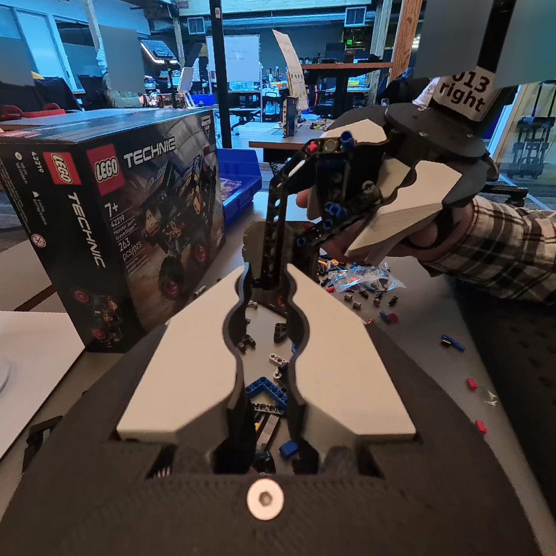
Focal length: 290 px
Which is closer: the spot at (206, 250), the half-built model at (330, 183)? The half-built model at (330, 183), by the look of it.
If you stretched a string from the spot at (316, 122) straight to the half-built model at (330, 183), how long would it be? They're about 2.343 m apart.
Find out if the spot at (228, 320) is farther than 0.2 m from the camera no
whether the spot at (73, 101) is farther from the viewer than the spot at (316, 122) yes
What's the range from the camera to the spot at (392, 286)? Somewhere near 0.373 m.
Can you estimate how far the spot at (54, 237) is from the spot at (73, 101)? 3.726 m or so.
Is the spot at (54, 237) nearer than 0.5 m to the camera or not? yes
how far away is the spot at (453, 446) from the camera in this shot 0.060 m.
